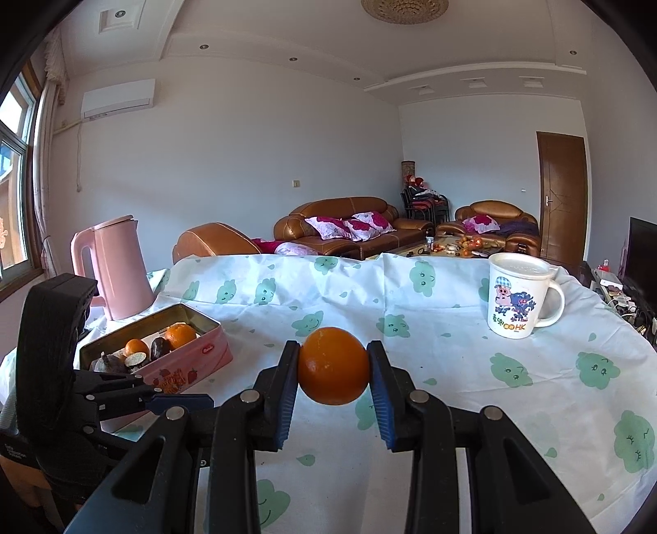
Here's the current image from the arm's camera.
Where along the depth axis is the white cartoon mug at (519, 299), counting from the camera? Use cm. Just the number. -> 24.5
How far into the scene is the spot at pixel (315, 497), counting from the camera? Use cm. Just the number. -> 12.5
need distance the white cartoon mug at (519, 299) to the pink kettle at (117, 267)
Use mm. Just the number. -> 699
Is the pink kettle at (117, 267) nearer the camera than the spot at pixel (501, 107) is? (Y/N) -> Y
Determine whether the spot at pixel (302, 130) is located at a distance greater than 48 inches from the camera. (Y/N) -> Y
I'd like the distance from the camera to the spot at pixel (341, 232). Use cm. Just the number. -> 260.9
